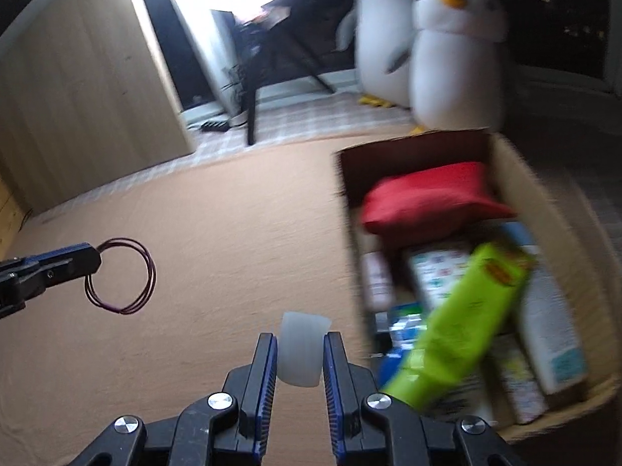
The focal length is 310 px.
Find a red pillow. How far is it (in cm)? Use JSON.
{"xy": [432, 196], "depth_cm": 21.2}
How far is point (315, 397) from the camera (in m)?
0.21
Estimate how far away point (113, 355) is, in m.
0.28
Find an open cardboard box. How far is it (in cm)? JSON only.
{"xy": [549, 215], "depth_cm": 18.6}
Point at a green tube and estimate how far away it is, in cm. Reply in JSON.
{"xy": [462, 321], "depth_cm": 17.0}
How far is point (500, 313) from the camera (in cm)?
16.8
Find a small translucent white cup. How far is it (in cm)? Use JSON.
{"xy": [301, 349], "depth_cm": 12.3}
